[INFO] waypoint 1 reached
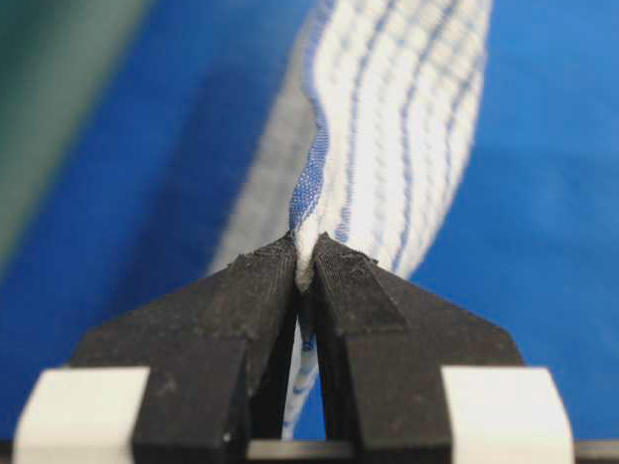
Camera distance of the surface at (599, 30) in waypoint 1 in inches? Around 16.5 in.
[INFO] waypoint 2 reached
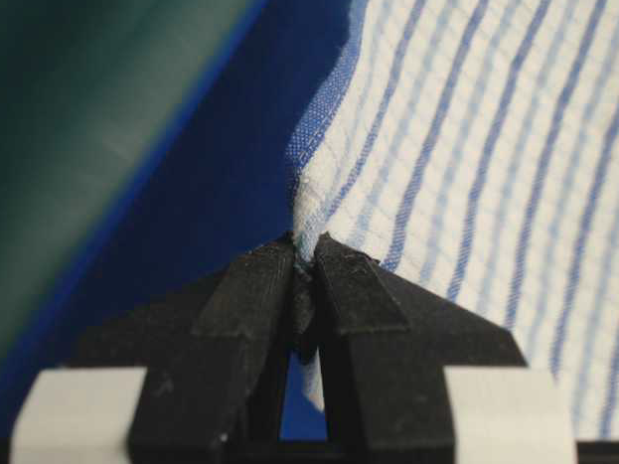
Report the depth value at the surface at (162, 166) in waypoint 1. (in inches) Around 16.0 in.
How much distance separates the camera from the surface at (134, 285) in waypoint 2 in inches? Around 9.8 in.
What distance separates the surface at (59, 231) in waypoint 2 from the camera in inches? Around 9.8 in.
